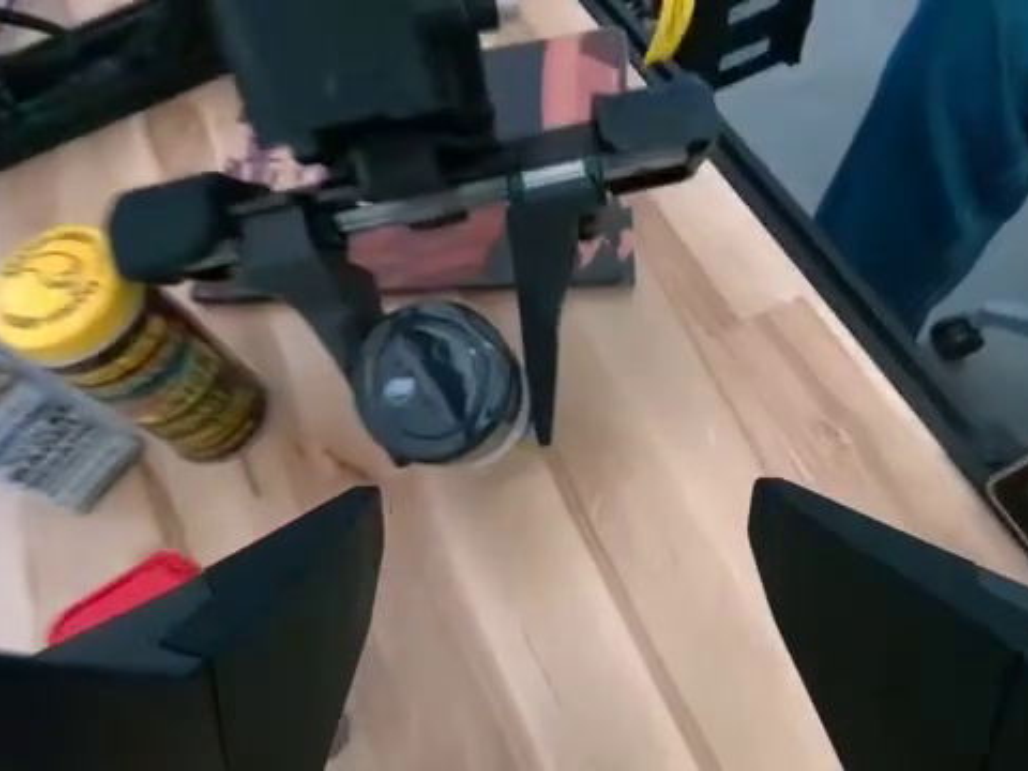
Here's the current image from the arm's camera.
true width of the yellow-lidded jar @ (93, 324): 4 centimeters.
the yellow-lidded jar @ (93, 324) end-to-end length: 11 centimeters.
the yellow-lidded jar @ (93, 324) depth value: 22 centimeters.
